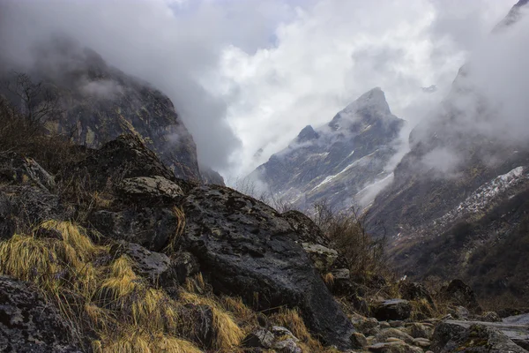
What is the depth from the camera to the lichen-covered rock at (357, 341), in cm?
573.4
